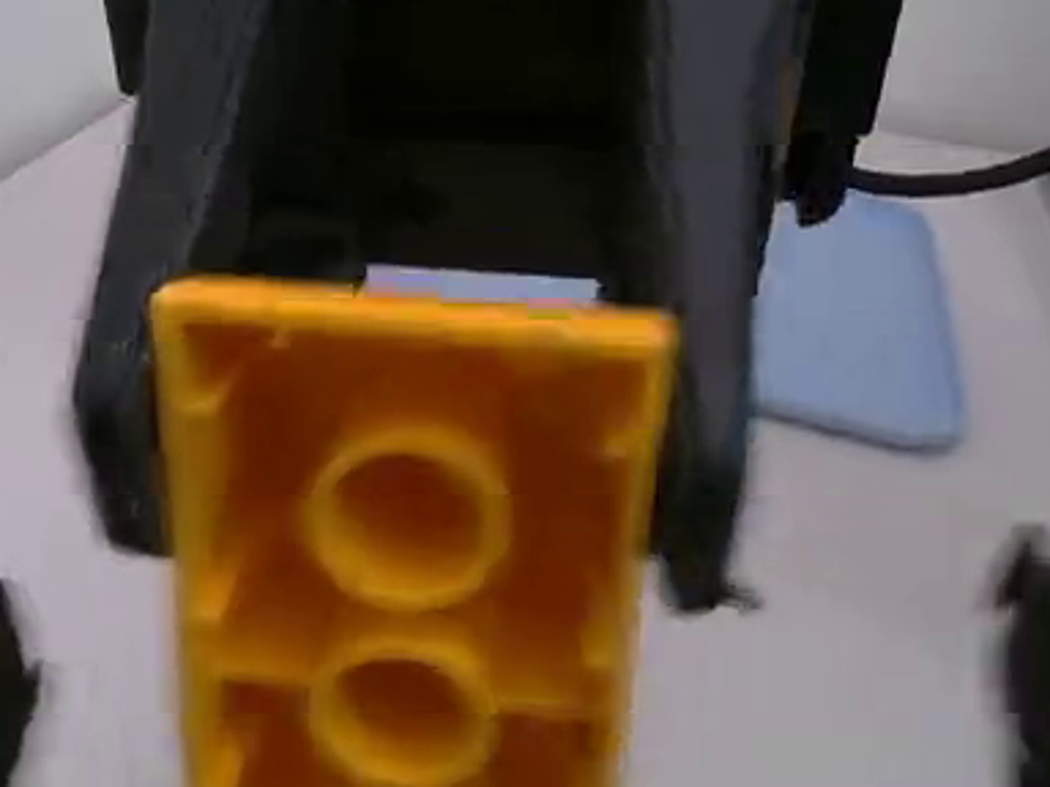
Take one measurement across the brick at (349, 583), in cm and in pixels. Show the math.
Actual span ~ 3.0 cm
Opposite edges: (176, 583), (641, 583)
Apparent span = 641 - 176 = 465 px
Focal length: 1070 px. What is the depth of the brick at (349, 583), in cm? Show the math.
Distance from the camera = focal length * actual span / apparent span = 1070 * 3.0 / 465 = 6.9 cm
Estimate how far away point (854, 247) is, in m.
0.692
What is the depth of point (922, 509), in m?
0.492
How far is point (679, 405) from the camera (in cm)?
6.7
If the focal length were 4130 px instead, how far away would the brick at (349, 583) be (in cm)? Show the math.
Distance from the camera = focal length * actual span / apparent span = 4130 * 3.0 / 465 = 26.6 cm
